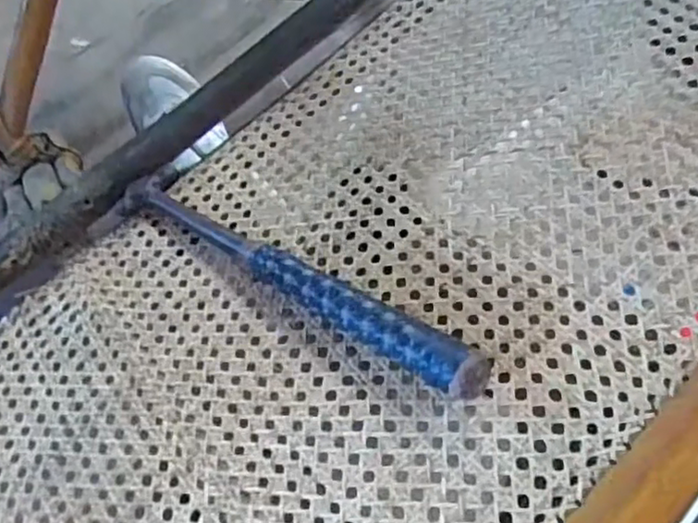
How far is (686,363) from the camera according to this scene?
13.74 inches

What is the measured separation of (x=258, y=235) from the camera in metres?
0.47

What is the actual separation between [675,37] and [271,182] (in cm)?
30.2

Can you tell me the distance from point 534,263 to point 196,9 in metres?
0.67

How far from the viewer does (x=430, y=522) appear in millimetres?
344

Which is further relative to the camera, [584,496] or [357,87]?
[357,87]

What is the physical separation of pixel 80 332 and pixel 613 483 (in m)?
0.36

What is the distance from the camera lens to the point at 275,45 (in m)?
0.55

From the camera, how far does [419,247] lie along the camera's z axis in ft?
1.40

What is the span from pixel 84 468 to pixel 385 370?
0.20 metres

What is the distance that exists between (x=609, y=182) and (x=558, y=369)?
12.8 centimetres

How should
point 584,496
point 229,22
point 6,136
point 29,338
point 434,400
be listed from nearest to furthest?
point 584,496 → point 434,400 → point 29,338 → point 6,136 → point 229,22

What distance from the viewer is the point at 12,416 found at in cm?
45.1

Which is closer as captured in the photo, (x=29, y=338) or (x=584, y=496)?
(x=584, y=496)

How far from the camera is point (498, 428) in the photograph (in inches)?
14.11

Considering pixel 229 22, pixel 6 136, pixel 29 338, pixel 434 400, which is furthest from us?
pixel 229 22

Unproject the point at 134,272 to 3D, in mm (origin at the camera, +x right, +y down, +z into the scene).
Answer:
(-154, 8, 482)

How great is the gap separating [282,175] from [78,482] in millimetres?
246

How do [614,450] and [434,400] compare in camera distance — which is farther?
[434,400]

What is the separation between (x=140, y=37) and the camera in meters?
0.87

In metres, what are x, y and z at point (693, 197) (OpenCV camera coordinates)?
(0.211, -0.039, 0.389)

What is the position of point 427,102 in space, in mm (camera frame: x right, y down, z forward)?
(58, -118, 481)

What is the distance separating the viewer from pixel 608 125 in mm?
425
